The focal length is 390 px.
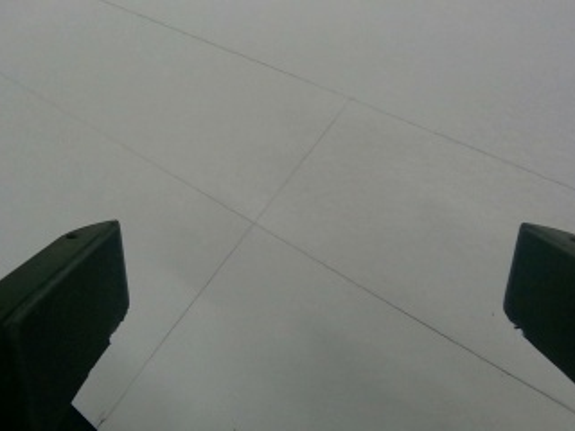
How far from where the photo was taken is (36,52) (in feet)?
0.903

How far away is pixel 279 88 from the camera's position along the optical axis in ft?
0.768

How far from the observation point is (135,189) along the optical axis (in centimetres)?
21.2

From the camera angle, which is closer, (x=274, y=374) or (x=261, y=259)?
(x=274, y=374)

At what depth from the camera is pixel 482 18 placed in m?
0.243

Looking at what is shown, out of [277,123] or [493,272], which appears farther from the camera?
[277,123]

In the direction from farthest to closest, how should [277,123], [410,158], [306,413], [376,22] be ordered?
[376,22], [277,123], [410,158], [306,413]

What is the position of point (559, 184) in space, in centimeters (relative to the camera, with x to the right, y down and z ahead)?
(12.9, -1.5, 18.7)

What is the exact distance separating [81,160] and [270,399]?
0.170 m

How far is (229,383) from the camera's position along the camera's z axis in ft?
0.532

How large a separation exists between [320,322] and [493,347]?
0.069m

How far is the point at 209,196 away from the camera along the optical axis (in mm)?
205

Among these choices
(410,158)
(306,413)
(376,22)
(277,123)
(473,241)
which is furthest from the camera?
(376,22)

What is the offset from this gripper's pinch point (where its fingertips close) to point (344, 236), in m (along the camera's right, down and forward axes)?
(0.021, 0.003, 0.074)

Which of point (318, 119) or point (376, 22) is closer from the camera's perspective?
point (318, 119)

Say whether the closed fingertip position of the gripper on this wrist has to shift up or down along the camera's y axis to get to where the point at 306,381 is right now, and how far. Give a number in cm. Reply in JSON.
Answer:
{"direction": "down", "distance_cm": 6.1}

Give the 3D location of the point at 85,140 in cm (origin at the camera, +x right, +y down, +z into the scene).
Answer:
(-12.2, -4.5, 23.2)

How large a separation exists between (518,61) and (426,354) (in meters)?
0.175

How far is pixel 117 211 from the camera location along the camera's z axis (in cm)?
20.7

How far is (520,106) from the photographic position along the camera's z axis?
8.25 inches

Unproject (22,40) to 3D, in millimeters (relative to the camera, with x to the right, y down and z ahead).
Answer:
(-197, -131, 283)

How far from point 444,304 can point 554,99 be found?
0.432 feet

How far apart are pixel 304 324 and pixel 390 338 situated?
3.6 centimetres

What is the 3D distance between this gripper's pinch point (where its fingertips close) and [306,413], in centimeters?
8.3

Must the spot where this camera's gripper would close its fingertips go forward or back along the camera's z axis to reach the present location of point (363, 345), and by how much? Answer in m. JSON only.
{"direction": "forward", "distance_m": 0.051}

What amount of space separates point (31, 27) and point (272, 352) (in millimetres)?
302

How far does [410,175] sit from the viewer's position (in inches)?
7.79
